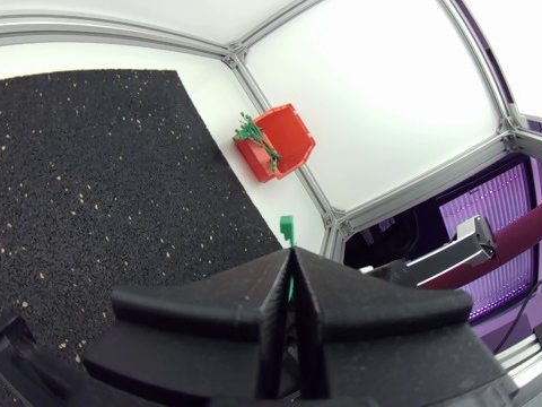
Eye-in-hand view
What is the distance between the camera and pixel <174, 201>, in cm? About 35.6 cm
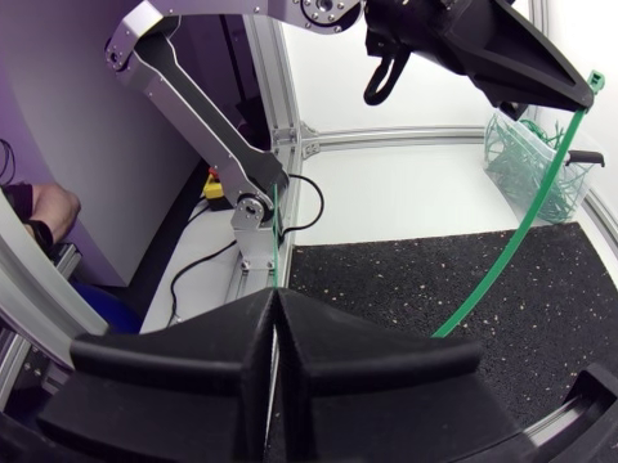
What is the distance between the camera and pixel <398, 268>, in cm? About 41.7 cm
